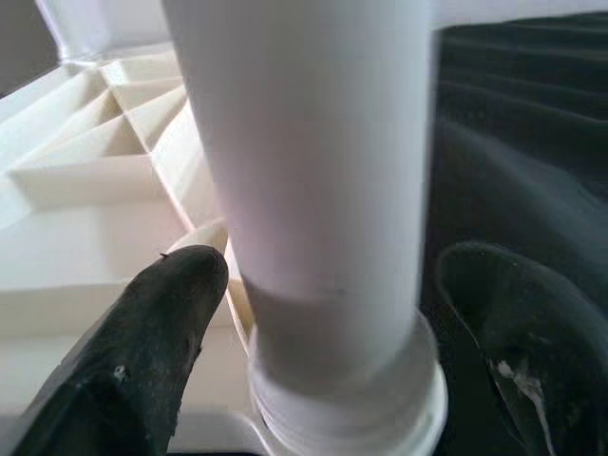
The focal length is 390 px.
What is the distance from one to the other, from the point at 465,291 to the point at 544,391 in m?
0.027

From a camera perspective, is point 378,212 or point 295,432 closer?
point 378,212

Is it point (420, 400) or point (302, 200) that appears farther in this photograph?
point (420, 400)

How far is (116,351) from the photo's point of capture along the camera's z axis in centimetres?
5.9

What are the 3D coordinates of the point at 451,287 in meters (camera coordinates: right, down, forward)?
(0.034, 0.015, 0.088)

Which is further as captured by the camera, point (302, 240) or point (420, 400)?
point (420, 400)

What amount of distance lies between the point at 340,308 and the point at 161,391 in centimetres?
3.4

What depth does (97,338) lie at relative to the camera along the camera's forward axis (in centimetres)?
6.1

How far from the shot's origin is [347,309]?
0.074 m

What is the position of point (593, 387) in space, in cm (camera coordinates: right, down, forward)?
(4.2, 2.4, 5.6)

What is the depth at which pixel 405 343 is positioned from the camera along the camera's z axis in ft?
0.281

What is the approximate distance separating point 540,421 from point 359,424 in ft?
0.120

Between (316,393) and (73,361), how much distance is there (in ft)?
0.162

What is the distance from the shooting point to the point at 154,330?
0.067 m

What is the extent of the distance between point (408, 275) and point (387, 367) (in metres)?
0.021

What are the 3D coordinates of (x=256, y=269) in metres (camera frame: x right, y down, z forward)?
(-0.009, 0.009, 0.075)

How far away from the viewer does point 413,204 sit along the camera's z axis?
0.067m

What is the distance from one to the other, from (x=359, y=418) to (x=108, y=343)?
0.055 m

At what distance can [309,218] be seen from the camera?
6.3 cm

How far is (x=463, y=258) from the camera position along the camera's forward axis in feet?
0.280

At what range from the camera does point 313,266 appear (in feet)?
0.224
